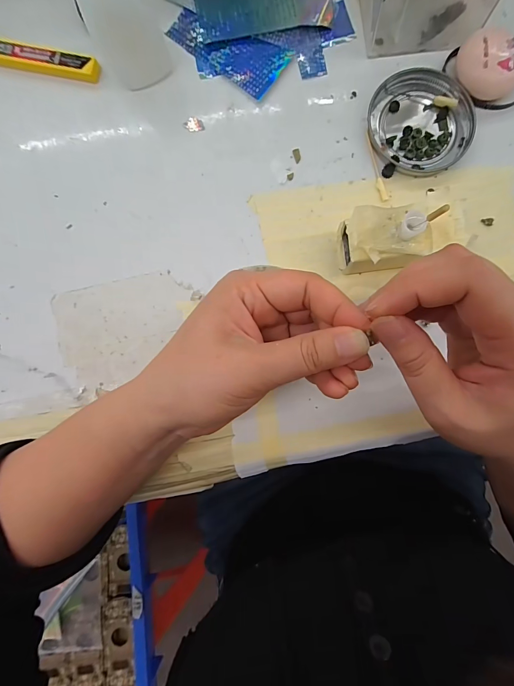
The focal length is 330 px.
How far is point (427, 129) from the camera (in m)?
0.246
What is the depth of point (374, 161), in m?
0.248
